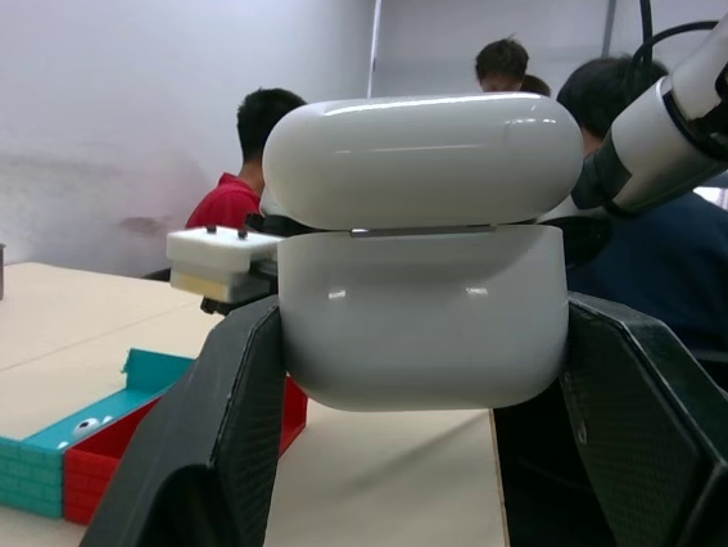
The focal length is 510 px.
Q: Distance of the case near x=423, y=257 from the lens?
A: 3.3 in
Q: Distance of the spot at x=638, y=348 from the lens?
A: 2.7 in
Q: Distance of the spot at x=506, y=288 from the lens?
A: 3.3 in
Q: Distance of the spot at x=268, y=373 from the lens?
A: 3.2 in
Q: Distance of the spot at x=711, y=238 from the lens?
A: 33.2 in
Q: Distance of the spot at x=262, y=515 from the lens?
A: 2.8 in
